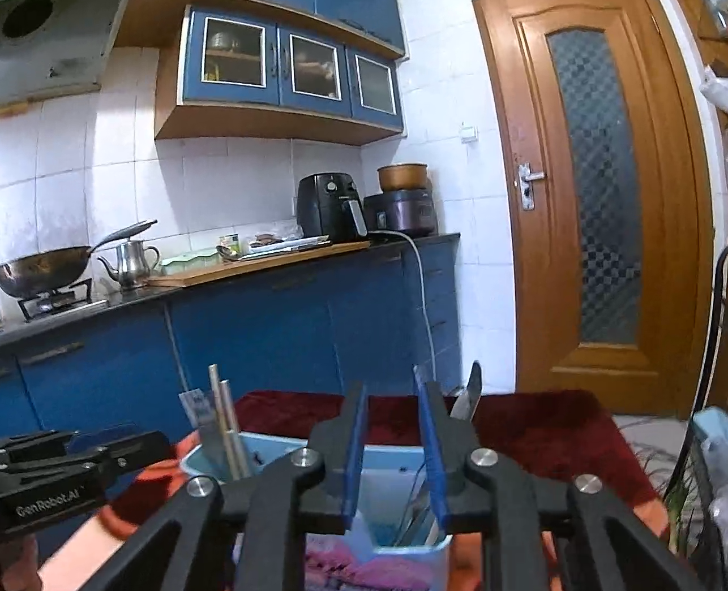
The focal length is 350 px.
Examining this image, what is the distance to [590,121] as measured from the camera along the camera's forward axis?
0.978 m

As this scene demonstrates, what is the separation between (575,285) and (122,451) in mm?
1395

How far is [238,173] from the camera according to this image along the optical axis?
4.263ft

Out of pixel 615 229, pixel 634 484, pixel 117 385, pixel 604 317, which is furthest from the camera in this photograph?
pixel 604 317

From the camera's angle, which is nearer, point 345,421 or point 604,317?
point 345,421

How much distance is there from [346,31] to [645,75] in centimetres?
122.4

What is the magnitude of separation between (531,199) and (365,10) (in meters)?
1.165

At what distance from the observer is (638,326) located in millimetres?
1028

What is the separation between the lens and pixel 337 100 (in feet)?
4.103

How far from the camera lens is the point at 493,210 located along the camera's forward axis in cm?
139.8

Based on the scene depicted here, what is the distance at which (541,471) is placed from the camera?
290 millimetres

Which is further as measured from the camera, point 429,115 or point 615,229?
point 429,115

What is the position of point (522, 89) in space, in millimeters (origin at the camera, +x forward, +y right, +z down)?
(1089, 604, -822)

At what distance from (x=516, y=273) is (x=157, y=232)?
1392mm

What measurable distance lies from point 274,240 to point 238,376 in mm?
499

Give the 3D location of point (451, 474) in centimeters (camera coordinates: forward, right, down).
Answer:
(7.1, 2.0, 4.1)

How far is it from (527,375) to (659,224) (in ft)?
2.788

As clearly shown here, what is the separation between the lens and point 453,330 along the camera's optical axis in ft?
5.239

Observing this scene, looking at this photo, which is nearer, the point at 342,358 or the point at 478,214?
the point at 342,358

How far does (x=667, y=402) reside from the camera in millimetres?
960

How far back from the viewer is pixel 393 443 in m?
0.393

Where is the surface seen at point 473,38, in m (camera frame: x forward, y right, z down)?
(1.215, 0.474, -1.191)

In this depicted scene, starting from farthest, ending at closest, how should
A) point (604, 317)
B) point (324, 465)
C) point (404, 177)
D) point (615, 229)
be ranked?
point (404, 177) → point (604, 317) → point (615, 229) → point (324, 465)
